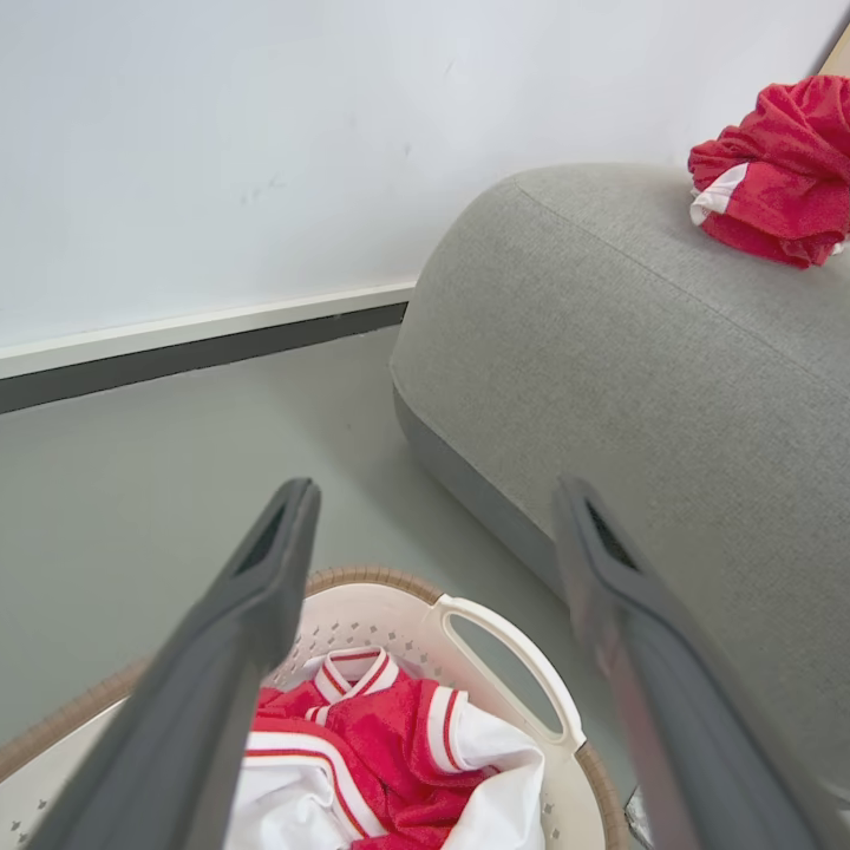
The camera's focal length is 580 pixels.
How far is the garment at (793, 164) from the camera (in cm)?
39.6
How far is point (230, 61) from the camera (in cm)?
47.9
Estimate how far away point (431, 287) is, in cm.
51.5
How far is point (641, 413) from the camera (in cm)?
41.0
